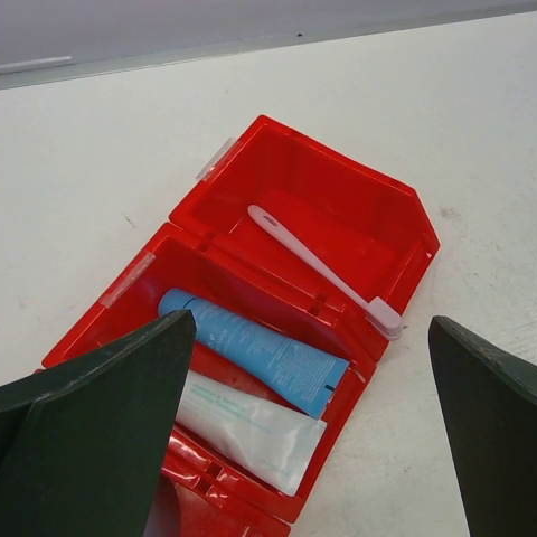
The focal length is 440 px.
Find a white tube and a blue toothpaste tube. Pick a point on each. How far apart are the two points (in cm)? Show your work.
White tube: at (263, 435), depth ≈ 28.0 cm
Blue toothpaste tube: at (300, 371), depth ≈ 30.2 cm
Offset across the image ≈ 4.2 cm
Depth offset = 30.2 − 28.0 = 2.2 cm
Total distance = √(offset across the image² + depth offset²) = √(4.2² + 2.2²) = 4.7 cm
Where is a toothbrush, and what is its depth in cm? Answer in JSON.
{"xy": [383, 316], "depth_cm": 29.6}
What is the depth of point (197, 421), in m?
0.286
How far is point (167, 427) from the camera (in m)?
0.128
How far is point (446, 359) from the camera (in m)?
0.128
